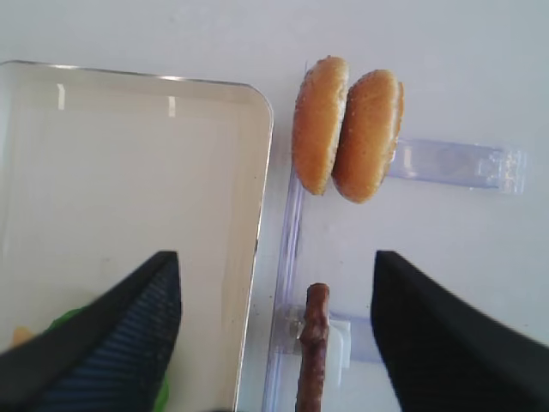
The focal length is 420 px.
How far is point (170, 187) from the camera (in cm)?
36.0
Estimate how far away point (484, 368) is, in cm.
6.3
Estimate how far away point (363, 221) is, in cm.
34.4
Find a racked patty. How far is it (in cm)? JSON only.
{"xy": [313, 352], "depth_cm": 25.1}
